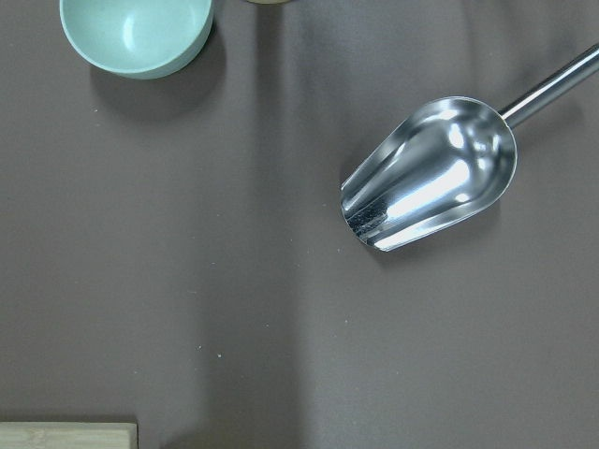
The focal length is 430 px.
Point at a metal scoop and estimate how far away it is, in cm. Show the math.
Location: (445, 164)
Edges: (454, 97), (502, 192)
Size in pixels = √((502 − 454)² + (192 − 97)²) = 106 px
Actual size ≈ 8.5 cm
Depth = focal length × actual size ÷ size in pixels = 430 × 8.5 ÷ 106 = 34.5 cm
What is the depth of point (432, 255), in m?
0.38
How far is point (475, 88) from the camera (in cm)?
38.8
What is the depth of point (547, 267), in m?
0.37
